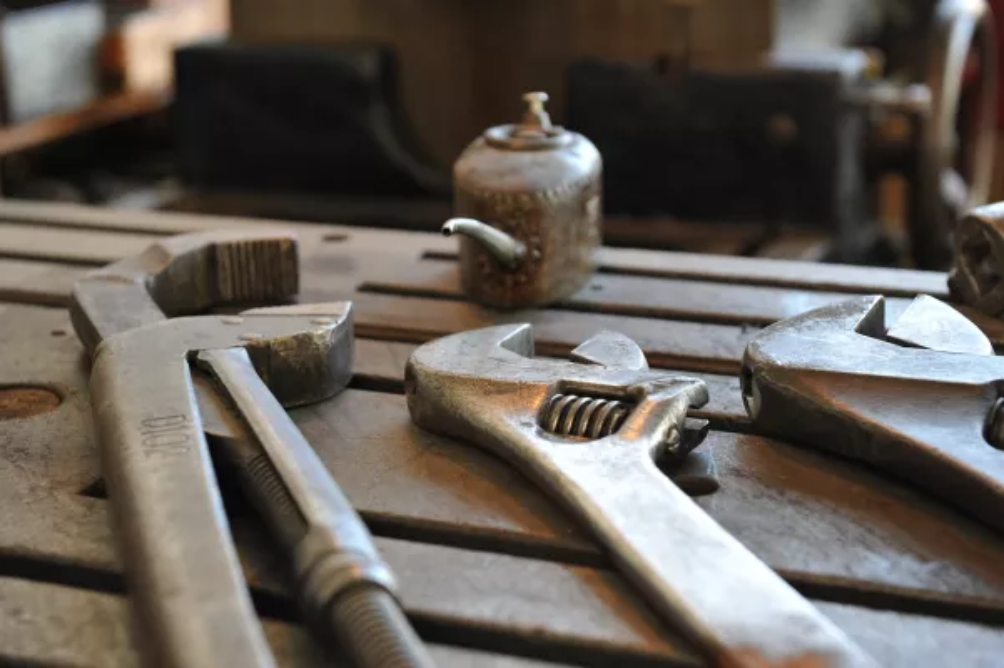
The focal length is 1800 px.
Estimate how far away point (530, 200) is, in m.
0.564
